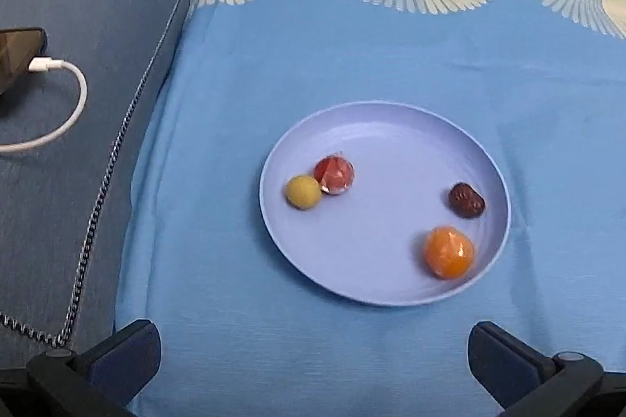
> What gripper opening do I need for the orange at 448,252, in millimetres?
Looks like 42 mm.
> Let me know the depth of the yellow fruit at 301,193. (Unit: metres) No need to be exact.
0.37 m or so.
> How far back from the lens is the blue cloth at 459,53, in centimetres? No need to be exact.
Around 52 cm.
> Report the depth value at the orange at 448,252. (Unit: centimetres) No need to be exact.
Approximately 33 cm.
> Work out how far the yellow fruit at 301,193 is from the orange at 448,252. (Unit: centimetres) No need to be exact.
~12 cm
